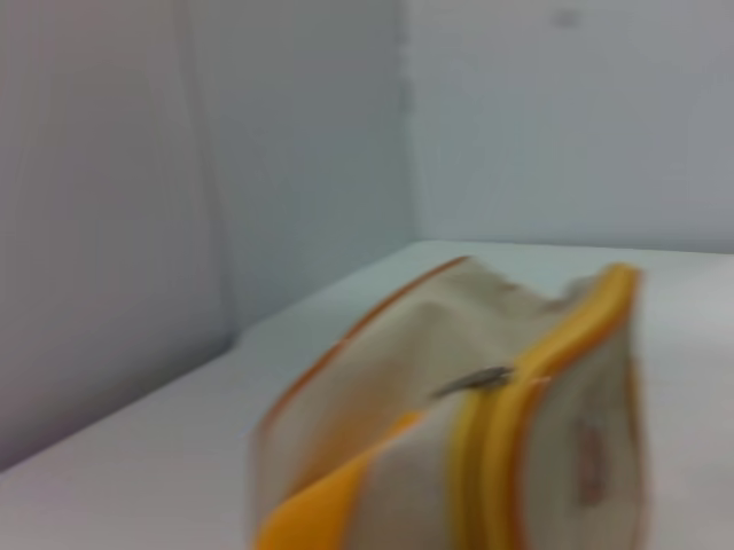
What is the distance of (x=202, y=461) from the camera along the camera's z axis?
0.432 metres

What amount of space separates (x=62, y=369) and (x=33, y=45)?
214mm

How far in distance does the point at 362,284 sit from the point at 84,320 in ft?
1.156

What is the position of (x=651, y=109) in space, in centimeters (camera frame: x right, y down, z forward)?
(33.9, -19.6, 81.7)

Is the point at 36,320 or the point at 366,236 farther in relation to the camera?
the point at 366,236

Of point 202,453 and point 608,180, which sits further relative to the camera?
point 608,180

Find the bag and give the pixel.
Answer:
[401, 401]

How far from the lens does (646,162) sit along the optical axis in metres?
0.836

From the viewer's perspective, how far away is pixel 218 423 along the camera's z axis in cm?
48.2

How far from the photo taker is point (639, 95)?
2.686 ft

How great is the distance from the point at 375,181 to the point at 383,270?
0.395 ft

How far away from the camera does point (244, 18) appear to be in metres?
0.627

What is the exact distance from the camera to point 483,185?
934mm

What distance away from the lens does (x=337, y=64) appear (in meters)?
0.775

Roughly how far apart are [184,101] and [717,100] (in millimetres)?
585

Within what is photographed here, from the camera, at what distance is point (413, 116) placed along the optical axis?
0.948 meters

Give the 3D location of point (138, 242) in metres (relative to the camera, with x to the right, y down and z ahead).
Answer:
(-0.168, -0.027, 0.534)

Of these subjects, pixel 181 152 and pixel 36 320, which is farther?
pixel 181 152
